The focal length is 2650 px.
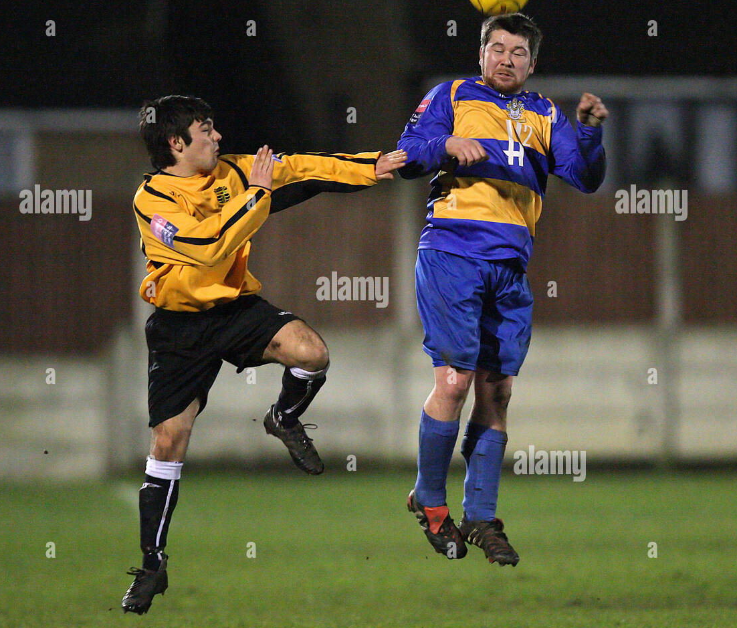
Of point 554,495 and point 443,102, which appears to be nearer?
point 443,102

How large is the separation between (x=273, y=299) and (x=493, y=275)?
21.3 metres

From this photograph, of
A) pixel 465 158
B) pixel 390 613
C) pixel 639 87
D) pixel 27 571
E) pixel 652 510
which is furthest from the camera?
pixel 639 87

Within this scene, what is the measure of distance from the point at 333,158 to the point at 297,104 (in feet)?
113

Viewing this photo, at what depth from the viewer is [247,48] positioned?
45157mm

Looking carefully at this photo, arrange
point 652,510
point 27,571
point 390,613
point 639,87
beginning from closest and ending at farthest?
point 390,613, point 27,571, point 652,510, point 639,87

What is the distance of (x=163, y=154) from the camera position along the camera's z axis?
460 inches

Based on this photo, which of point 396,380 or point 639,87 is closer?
point 396,380

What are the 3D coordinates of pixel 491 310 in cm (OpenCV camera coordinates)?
(56, -2, 1201)

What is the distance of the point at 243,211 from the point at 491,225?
126cm

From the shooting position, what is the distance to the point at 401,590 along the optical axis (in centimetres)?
1962

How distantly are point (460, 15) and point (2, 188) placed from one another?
550 inches

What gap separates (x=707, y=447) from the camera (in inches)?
1285

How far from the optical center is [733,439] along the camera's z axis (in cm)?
3271

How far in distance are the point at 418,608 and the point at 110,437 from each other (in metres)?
14.3

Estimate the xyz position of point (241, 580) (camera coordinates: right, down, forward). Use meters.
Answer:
(-0.97, 2.05, 20.29)

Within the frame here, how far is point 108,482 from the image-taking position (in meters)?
31.8

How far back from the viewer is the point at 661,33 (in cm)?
2961

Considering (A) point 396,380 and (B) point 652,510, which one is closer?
(B) point 652,510

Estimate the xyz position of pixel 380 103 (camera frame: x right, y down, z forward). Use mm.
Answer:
(196, -3520, 44386)

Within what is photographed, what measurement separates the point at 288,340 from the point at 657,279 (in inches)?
891

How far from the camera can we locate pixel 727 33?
30581mm

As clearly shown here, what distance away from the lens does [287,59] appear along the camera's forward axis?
1827 inches
